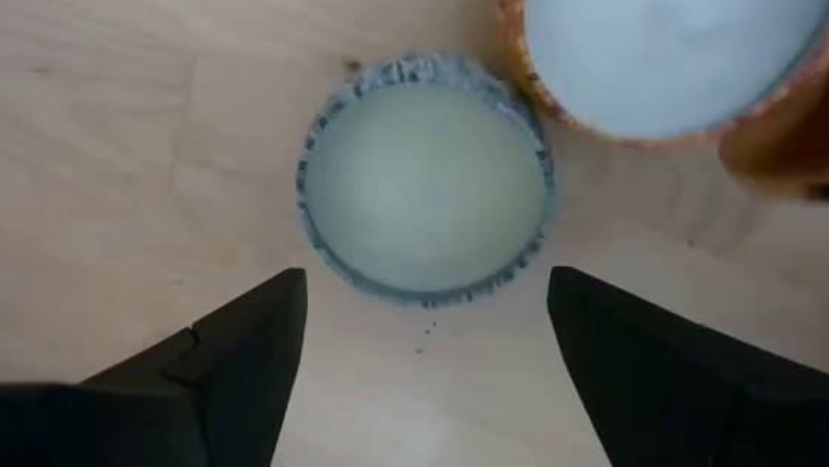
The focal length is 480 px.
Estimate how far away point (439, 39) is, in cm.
12.8
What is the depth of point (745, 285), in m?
0.145
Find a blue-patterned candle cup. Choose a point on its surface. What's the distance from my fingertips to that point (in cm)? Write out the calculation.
Where the fingertips would meet: at (426, 285), depth ~ 10.9 cm
Blue-patterned candle cup: at (426, 178), depth ~ 11.2 cm
Forward = object depth - fingertip depth = 11.2 - 10.9 = 0.3 cm
Right of the fingertips ~ 0.0 cm
Down from the fingertips ~ -2.4 cm
Straight-line distance = sqrt(forward**2 + right**2 + down**2) = sqrt(0.3**2 + 0.0**2 + (-2.4)**2) = 2.4 cm
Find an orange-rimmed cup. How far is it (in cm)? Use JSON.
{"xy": [673, 27], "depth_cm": 9.1}
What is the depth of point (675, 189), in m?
0.136
